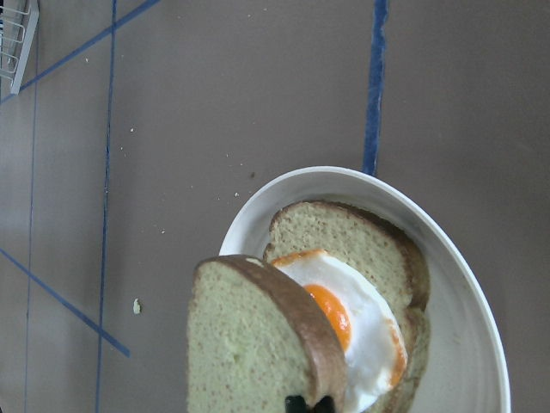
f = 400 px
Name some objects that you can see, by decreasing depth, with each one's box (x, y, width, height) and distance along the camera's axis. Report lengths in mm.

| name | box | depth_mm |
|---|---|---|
| white plate | [220, 167, 290, 246] | 186 |
| fried egg | [272, 250, 135, 163] | 185 |

